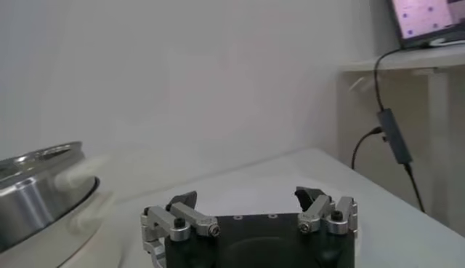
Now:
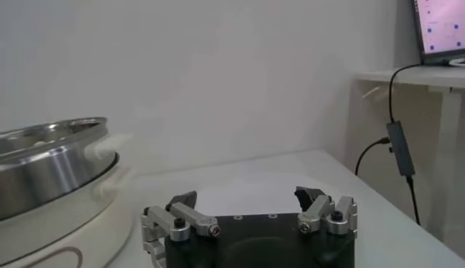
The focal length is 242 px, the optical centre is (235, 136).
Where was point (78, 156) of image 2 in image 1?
[49, 187]
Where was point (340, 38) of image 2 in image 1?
[318, 32]
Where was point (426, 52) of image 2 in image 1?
[404, 37]
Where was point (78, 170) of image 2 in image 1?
[51, 202]
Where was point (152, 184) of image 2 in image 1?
[143, 205]
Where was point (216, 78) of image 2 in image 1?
[197, 87]
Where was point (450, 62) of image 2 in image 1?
[431, 43]
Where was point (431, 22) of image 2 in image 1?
[406, 7]
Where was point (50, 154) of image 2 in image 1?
[17, 187]
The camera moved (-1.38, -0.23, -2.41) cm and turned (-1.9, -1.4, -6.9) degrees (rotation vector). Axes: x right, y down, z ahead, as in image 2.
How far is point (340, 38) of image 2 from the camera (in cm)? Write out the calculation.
Same point in image 1: (318, 32)
Lens distortion: small
With the camera's turn undone = (318, 32) rotated by (1.9, 1.4, 6.9) degrees = (339, 33)
Parallax in y = 33 − 38 = -5 px, too small to triangulate
Depth by eye ≈ 66.3 cm
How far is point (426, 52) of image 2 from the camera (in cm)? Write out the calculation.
Same point in image 1: (404, 37)
Lens distortion: small
With the camera's turn undone = (404, 37) rotated by (1.9, 1.4, 6.9) degrees = (427, 48)
Parallax in y = 48 − 52 = -4 px, too small to triangulate
Depth by eye ≈ 60.6 cm
